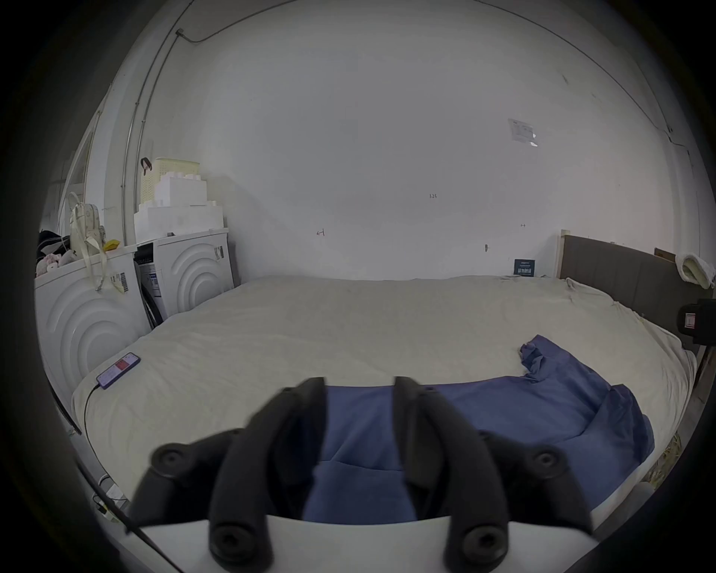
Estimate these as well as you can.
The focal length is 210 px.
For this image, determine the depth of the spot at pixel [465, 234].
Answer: 1103 mm
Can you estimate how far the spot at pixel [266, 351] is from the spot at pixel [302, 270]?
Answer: 847 mm
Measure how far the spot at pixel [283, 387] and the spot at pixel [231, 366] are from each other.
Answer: 158 mm
